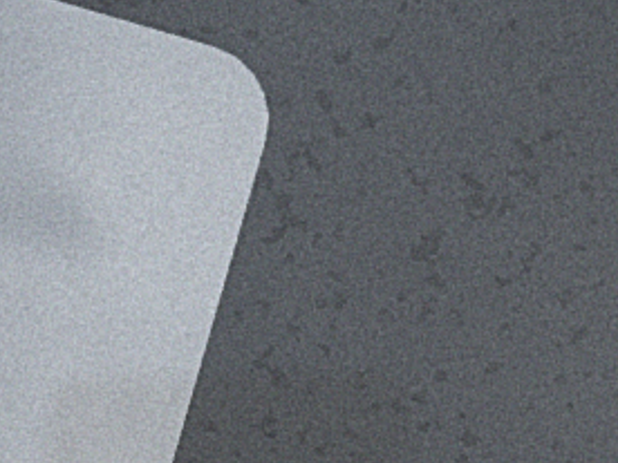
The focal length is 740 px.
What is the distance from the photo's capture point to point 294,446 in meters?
0.146

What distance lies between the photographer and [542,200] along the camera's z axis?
0.429ft

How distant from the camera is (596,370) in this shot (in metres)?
0.138

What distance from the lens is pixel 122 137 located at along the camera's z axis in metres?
0.132

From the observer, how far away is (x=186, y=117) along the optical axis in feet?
0.426

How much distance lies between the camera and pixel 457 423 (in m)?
0.142
